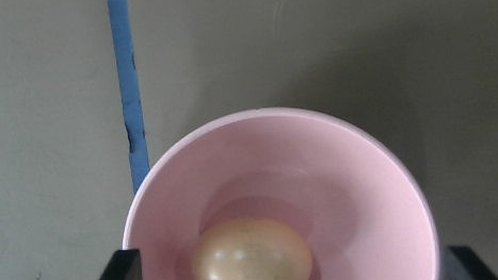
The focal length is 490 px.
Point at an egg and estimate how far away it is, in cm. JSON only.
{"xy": [251, 261], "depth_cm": 23.2}
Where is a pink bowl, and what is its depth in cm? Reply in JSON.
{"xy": [295, 166], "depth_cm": 25.2}
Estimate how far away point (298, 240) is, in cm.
24.3
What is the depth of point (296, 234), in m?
0.245
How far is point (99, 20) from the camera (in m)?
0.256
